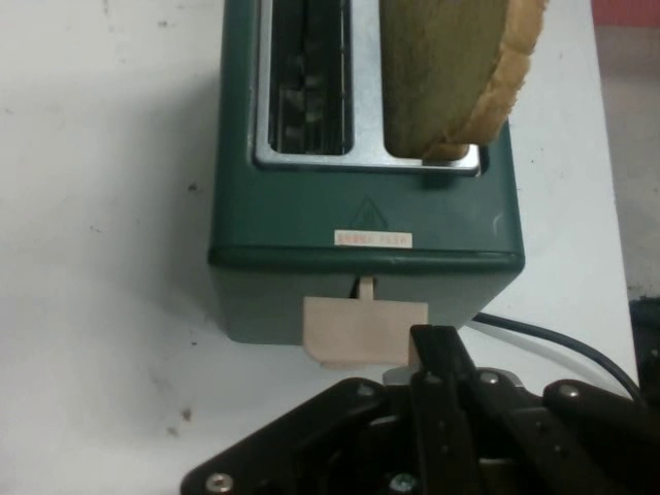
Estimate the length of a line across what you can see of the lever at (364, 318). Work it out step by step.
Real size ≈ 3.4 cm
Endpoints: (364, 278), (366, 364)
Size in the image = sqrt((366 - 364)^2 + (364 - 278)^2) = 86 px
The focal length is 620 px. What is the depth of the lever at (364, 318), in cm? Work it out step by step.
Distance = focal length * real size / size in the image = 620 * 3.4 / 86 = 24.5 cm
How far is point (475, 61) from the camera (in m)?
0.217
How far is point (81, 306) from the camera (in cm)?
36.8
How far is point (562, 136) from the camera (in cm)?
43.7
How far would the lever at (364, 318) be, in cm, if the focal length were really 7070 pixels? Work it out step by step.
Distance = focal length * real size / size in the image = 7070 * 3.4 / 86 = 279.5 cm
